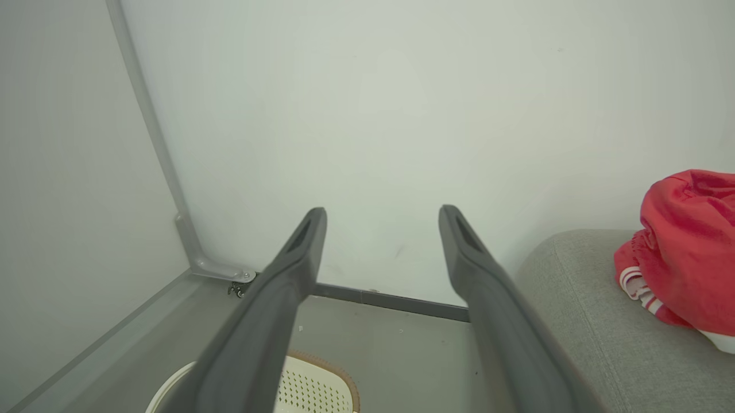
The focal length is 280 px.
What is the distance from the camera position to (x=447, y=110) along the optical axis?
48.7 cm

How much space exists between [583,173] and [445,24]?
33.3 centimetres

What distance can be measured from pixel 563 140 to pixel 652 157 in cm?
13.5

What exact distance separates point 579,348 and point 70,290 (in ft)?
2.797

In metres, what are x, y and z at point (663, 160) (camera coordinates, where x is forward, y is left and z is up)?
(0.426, -0.464, 0.068)

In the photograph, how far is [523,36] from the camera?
41.1 centimetres

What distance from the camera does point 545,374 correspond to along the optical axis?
0.180 feet

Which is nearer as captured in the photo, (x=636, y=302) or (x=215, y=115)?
(x=636, y=302)

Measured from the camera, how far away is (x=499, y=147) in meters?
0.490

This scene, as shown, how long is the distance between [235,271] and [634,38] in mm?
942

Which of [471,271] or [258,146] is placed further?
[258,146]

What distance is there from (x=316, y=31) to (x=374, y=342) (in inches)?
25.51

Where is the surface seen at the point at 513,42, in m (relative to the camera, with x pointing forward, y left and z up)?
(0.417, -0.218, 0.243)

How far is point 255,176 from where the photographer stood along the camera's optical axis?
26.21 inches

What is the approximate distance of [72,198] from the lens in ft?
1.727

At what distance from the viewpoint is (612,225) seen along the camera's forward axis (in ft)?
1.609

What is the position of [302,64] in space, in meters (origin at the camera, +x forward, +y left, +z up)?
(0.521, 0.120, 0.258)

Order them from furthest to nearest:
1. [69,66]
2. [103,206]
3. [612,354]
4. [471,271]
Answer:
[103,206]
[69,66]
[612,354]
[471,271]

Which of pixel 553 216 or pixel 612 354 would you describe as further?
pixel 553 216

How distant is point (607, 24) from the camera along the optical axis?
14.77 inches

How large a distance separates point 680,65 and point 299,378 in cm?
76.1

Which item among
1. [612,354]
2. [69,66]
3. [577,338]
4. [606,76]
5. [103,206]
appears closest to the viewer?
[612,354]

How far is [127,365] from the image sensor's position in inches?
24.54
